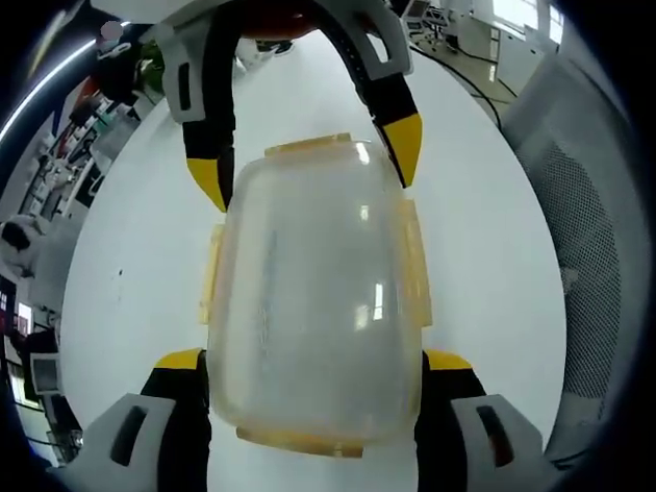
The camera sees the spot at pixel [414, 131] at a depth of 9.5cm.
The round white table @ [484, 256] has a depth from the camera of 15.2cm.
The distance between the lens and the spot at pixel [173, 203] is 28.0cm.
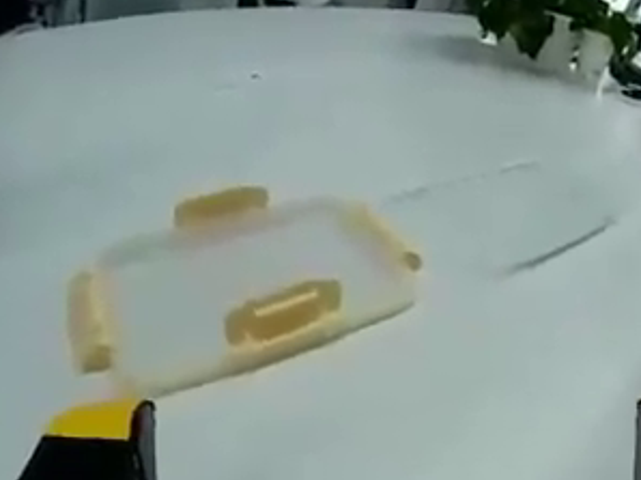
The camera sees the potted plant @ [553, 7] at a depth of 68.5cm.
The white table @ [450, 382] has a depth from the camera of 21.3cm.
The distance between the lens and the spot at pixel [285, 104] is 49.7cm.
